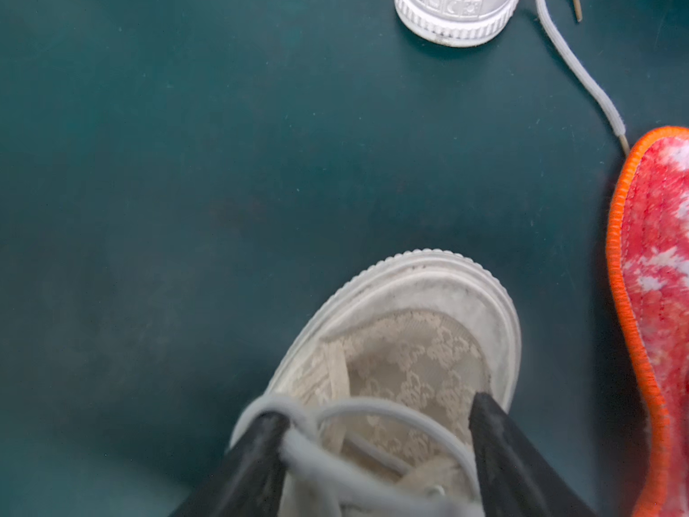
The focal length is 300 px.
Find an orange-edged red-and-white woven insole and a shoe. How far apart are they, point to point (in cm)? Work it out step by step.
Orange-edged red-and-white woven insole: pixel (681, 242), depth ~ 16.6 cm
Shoe: pixel (454, 12), depth ~ 17.8 cm
Difference across the image ~ 17.6 cm
Depth difference = 17.8 - 16.6 = 1.2 cm
Straight-line distance = sqrt(difference across the image**2 + depth difference**2) = sqrt(17.6**2 + 1.2**2) = 17.6 cm
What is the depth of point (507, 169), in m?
0.187
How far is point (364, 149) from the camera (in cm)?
19.4
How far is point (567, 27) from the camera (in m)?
0.201
